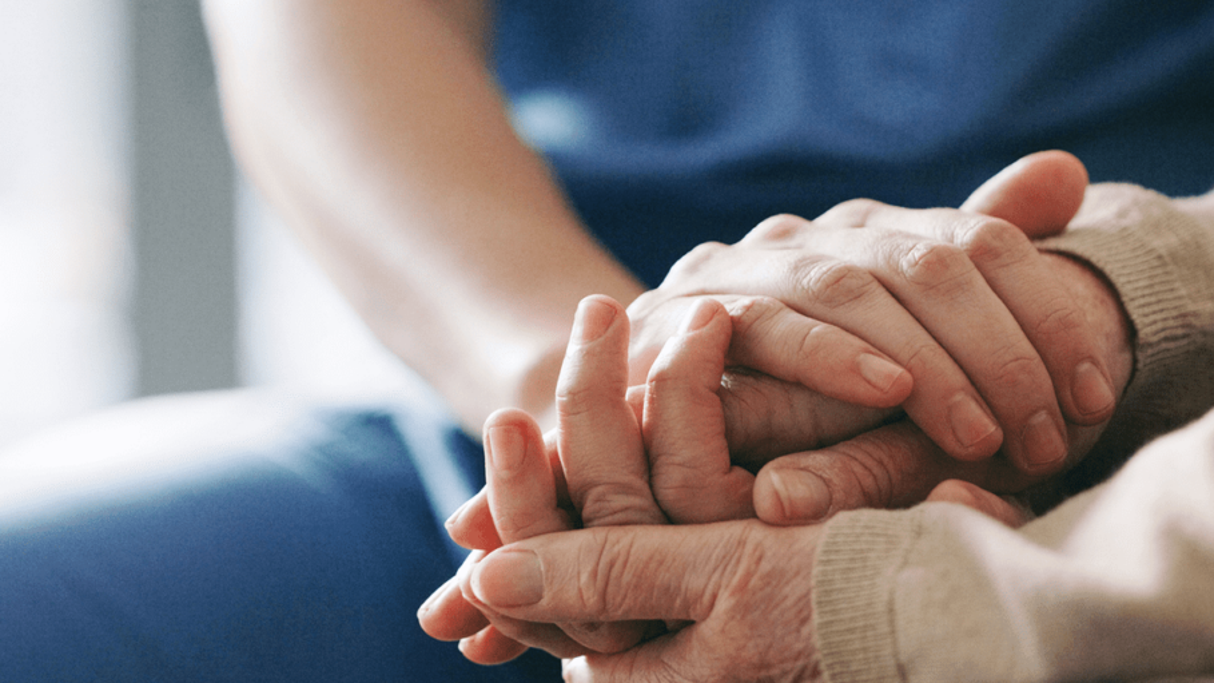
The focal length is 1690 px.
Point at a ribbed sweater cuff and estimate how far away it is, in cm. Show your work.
Position in the image: (1166, 313)
Opposite edges: (1134, 187), (1191, 420)
Size in the image = √((1191 − 1134)² + (420 − 187)²) = 240 px
True size ≈ 6.2 cm
Distance = focal length × true size ÷ size in the image = 1690 × 6.2 ÷ 240 = 43.7 cm
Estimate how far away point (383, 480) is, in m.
0.588
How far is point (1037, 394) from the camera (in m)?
0.406
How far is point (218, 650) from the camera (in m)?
0.498
